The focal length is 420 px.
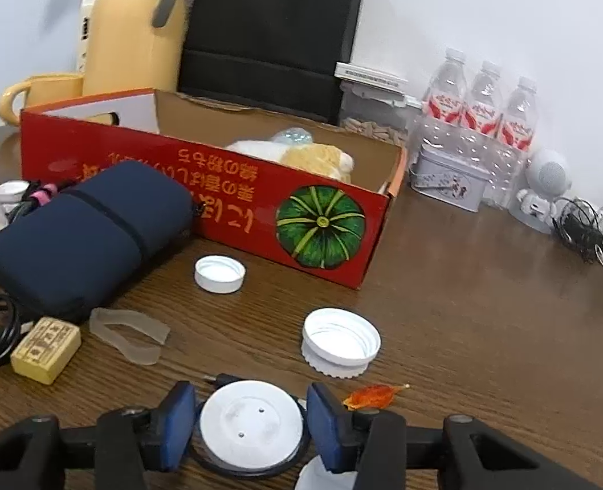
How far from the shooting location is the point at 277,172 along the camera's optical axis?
27.1 centimetres

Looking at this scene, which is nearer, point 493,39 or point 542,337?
point 542,337

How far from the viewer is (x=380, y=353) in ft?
0.77

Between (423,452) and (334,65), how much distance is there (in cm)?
57.4

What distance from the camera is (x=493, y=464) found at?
0.07 meters

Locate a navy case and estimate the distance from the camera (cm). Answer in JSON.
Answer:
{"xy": [92, 239], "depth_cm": 20.8}

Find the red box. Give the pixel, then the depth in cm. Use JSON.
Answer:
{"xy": [210, 202], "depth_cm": 29.4}

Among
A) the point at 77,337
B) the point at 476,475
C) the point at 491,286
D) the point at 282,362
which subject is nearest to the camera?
the point at 476,475

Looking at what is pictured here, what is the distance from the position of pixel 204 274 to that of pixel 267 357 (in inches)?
2.67

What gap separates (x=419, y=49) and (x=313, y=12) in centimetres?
19.8

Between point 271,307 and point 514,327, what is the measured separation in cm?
19.7

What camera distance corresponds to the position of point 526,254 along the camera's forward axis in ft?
1.58

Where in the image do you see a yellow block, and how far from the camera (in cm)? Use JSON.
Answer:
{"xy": [46, 350], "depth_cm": 15.6}

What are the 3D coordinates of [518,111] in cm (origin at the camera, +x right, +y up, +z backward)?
(35.4, 22.2, -59.9)

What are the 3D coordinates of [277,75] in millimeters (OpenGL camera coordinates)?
(-30, 256, -603)

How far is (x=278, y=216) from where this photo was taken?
284 millimetres

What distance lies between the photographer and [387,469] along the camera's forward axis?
6.8cm

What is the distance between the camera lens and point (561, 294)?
15.62 inches

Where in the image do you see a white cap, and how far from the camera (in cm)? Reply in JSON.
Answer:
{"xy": [341, 338], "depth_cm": 21.1}

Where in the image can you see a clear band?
(141, 352)

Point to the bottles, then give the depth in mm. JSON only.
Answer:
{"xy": [485, 107], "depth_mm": 607}

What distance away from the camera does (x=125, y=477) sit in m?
0.06

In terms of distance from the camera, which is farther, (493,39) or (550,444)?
(493,39)
